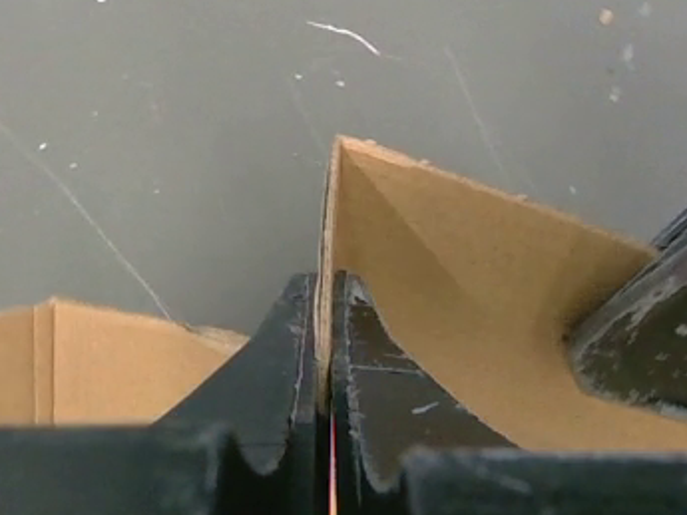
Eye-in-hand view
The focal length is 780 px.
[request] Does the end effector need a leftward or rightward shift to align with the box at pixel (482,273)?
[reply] Right
